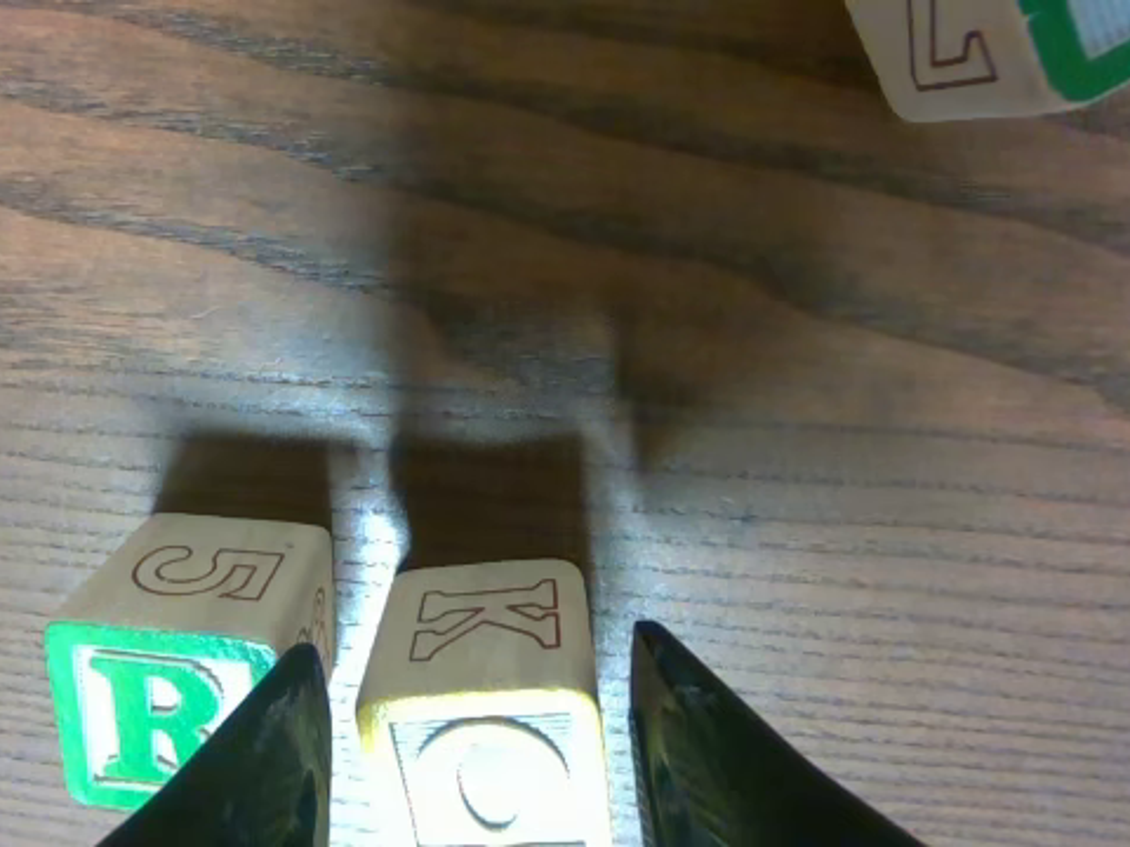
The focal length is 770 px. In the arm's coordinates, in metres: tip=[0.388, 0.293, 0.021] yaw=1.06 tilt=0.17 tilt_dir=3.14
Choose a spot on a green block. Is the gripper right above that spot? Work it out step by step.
Green block: at (147, 683)
Going straight down, the gripper lands at: (454, 700)
Gap right in the image ≈ -0.039 m
Gap up in the image ≈ 0.001 m
Image right, in the arm's axes = (cos(yaw), sin(yaw)) = (cos(1.06), sin(1.06)) = (0.489, 0.872)
Image up, in the arm's axes = (-sin(yaw), cos(yaw)) = (-0.872, 0.489)
Move = gap right * image right + gap up * image up = -0.039 * (0.489, 0.872) + 0.001 * (-0.872, 0.489) = (-0.020, -0.034) m
New position = tip + move = (0.388, 0.293) + (-0.020, -0.034) = (0.368, 0.259) m
Distance to move = sqrt((-0.020)^2 + (-0.034)^2) = 0.039 m
Lined up (within 0.02 m)? 0.039 >= 0.02, so no
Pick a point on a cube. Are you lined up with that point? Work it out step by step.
Cube: at (210, 596)
Going straight down, the gripper lands at: (454, 700)
Gap right in the image ≈ -0.033 m
Gap up in the image ≈ 0.009 m
Image right, in the arm's axes = (cos(yaw), sin(yaw)) = (cos(1.06), sin(1.06)) = (0.489, 0.872)
Image up, in the arm's axes = (-sin(yaw), cos(yaw)) = (-0.872, 0.489)
Move = gap right * image right + gap up * image up = -0.033 * (0.489, 0.872) + 0.009 * (-0.872, 0.489) = (-0.024, -0.024) m
New position = tip + move = (0.388, 0.293) + (-0.024, -0.024) = (0.364, 0.269) m
Distance to move = sqrt((-0.024)^2 + (-0.024)^2) = 0.034 m
Lined up (within 0.02 m)? 0.034 >= 0.02, so no
